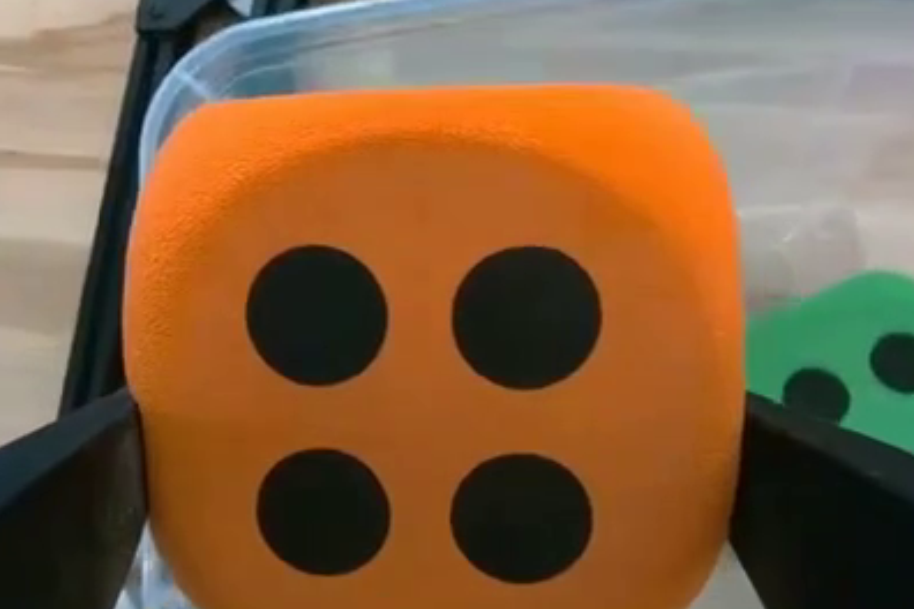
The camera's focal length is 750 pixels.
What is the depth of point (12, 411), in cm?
34.0
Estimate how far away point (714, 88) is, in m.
0.315
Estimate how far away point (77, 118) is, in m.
0.367
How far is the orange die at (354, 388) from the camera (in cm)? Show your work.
Physical span ≈ 7.3 cm
Opposite edges: (134, 394), (741, 378)
Apparent span = √((741 - 134)² + (394 - 378)²) = 607 px
Distance = focal length · physical span / apparent span = 750 · 7.3 / 607 = 9.0 cm
